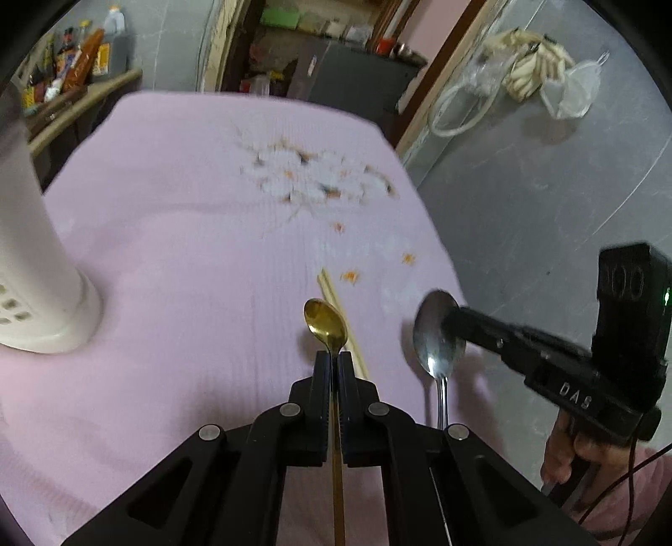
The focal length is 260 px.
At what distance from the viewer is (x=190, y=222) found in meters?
0.181

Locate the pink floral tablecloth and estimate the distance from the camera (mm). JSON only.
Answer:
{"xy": [189, 219], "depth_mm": 183}

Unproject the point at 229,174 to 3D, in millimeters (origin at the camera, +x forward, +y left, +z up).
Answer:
(228, 104, 121)

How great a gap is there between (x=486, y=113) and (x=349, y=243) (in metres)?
0.817

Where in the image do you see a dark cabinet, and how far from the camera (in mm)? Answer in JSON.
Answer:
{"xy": [357, 80], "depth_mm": 836}

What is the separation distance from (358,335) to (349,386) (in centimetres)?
9.1

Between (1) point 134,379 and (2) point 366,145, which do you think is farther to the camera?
(2) point 366,145

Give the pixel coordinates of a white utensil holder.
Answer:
(30,261)

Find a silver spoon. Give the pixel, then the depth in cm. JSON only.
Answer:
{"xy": [438, 338], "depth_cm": 16.3}

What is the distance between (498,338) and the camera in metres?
0.131

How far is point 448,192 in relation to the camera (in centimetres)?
80.5

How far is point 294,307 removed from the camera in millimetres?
175

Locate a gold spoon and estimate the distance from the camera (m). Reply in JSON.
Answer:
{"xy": [326, 326], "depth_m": 0.130}

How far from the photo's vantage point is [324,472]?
12.5 centimetres

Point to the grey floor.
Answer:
(546,202)

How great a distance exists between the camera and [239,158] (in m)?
0.247

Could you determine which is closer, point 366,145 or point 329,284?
point 329,284

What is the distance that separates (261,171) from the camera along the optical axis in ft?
0.809

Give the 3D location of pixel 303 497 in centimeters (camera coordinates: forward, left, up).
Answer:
(11.2, 1.6, -11.6)

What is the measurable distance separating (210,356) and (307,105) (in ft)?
1.431

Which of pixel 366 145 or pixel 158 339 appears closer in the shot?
pixel 158 339

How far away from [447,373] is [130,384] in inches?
8.06

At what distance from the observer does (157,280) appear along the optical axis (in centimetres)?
14.9
